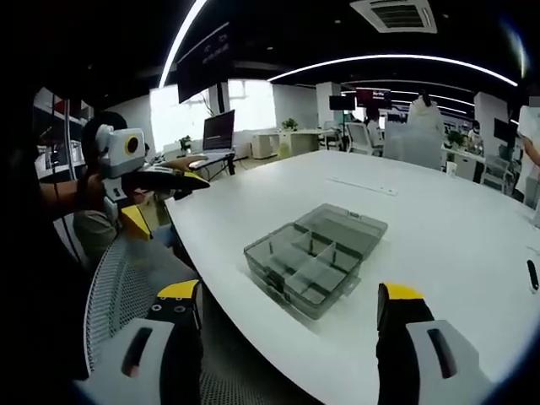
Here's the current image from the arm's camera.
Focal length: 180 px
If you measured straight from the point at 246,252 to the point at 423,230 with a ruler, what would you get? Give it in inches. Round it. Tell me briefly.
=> That's roughly 16 inches.
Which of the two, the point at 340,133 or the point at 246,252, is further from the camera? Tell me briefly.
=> The point at 340,133 is the more distant one.
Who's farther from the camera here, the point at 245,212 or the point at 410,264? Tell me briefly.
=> The point at 245,212 is further.
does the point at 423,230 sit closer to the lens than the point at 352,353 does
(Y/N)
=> N
